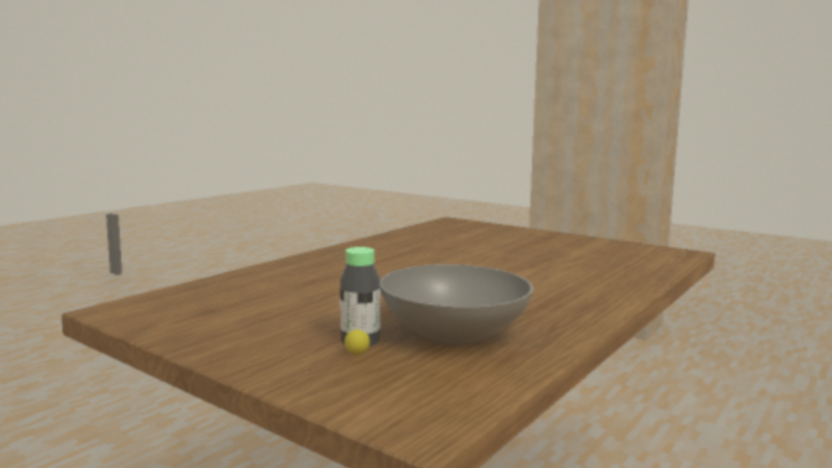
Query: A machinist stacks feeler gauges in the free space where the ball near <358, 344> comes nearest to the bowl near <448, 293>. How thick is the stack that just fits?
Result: 3.8 centimetres
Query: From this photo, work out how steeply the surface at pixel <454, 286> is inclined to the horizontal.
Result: 54 deg
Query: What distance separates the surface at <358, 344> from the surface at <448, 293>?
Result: 17.1 centimetres
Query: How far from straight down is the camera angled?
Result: 78 deg
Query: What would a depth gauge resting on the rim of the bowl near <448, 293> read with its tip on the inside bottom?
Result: 5.8 centimetres
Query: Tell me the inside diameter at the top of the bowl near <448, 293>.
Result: 16.3 centimetres
